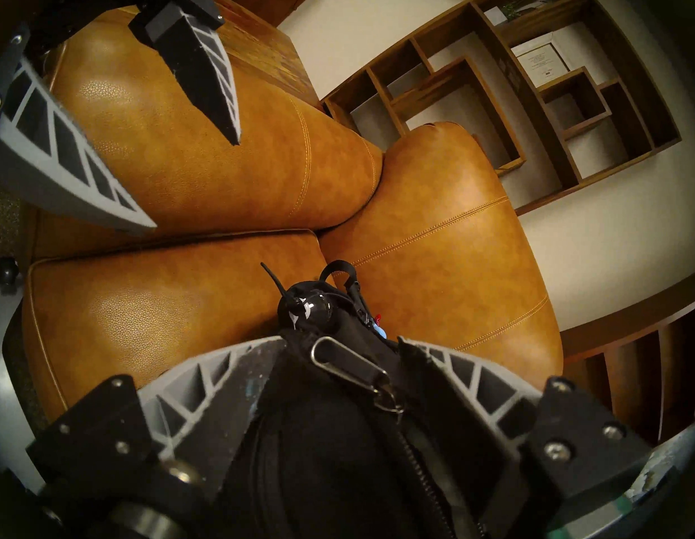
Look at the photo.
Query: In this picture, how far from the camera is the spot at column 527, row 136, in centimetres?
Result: Roughly 137.3 centimetres.
